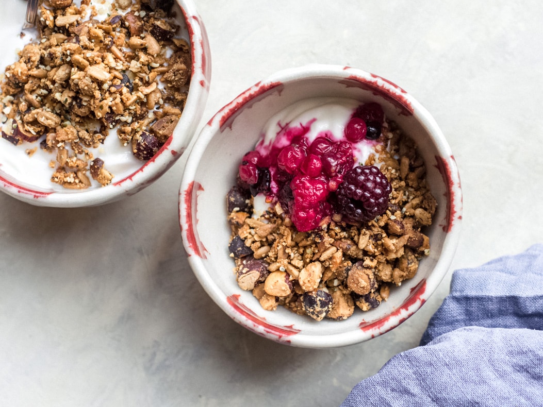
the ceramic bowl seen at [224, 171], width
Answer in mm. Approximately 123 mm
